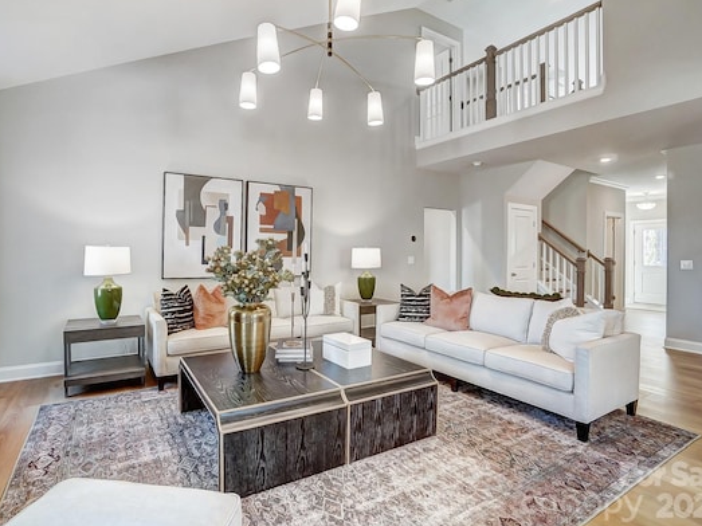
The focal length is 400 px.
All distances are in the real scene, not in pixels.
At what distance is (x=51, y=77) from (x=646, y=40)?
516 centimetres

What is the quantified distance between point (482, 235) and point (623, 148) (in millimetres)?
2145

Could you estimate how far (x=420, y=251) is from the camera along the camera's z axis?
628cm

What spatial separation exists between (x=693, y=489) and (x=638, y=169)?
6262mm

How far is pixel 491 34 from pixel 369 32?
2.50m

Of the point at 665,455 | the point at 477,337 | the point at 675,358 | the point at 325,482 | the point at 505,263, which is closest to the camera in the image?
the point at 325,482

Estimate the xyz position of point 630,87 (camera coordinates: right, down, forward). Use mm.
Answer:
(2458, -1551, 3663)

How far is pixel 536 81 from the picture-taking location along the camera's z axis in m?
5.15

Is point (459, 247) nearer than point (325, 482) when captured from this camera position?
No

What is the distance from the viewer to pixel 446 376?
3.68 metres

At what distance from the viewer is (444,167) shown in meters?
6.07

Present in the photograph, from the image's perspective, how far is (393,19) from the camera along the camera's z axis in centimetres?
582

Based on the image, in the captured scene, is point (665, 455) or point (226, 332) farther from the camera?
point (226, 332)

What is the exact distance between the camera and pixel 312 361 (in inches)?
107

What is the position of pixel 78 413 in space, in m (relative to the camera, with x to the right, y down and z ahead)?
(-1.98, 1.09, 2.81)

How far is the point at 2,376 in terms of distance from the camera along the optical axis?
3417 mm

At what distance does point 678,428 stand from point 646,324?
533 centimetres

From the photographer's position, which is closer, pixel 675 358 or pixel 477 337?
pixel 477 337

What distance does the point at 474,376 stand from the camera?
3.25 m

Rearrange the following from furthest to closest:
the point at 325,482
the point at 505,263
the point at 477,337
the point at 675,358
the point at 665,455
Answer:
the point at 505,263 > the point at 675,358 > the point at 477,337 > the point at 665,455 > the point at 325,482

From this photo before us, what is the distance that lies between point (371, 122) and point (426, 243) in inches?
168

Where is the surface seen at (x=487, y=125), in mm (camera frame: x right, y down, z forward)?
(1638, -1660, 4904)

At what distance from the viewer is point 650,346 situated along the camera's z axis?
17.7 feet
